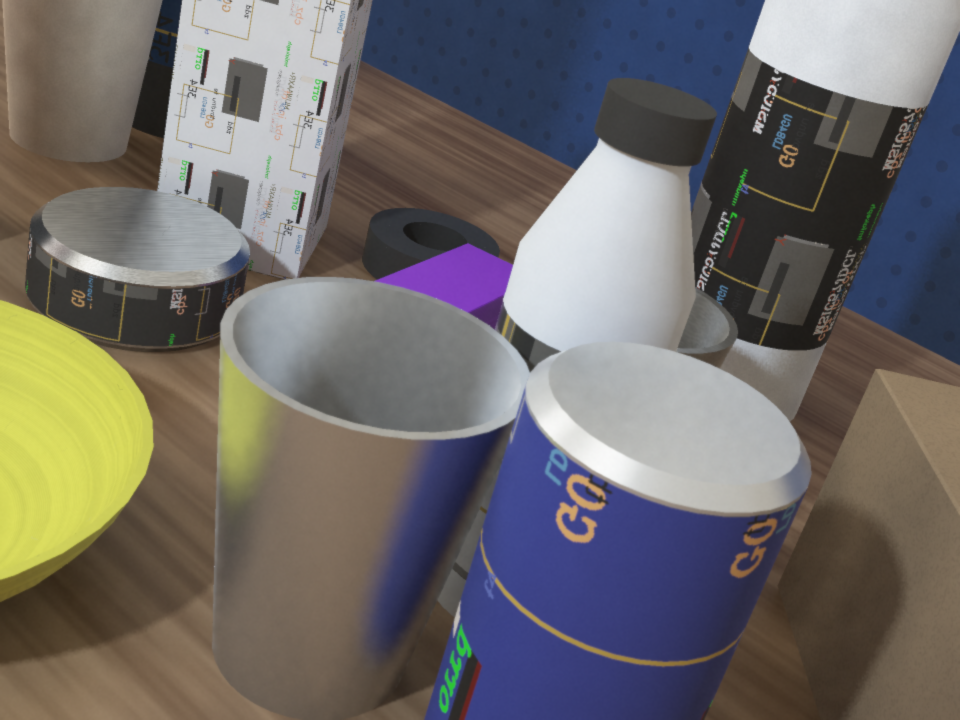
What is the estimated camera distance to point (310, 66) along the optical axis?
51.3 cm

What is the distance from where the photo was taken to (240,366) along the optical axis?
28.7cm

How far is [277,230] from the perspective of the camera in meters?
0.548

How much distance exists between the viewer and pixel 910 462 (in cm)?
36.2

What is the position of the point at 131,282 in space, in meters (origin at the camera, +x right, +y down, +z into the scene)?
(-0.129, -0.029, 0.456)

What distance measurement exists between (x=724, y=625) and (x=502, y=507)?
0.055m

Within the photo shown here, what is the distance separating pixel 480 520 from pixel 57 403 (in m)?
0.142

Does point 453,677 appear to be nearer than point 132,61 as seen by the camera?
Yes

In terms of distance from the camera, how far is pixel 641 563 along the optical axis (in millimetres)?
254

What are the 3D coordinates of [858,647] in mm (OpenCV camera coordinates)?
(113, 86, 369)

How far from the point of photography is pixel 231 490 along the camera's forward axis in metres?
0.305

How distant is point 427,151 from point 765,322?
30.8 cm

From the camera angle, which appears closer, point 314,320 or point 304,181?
point 314,320

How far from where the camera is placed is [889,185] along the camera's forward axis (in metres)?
0.505

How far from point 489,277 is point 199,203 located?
130 millimetres

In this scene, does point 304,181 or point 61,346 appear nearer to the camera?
point 61,346

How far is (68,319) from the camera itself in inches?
18.35
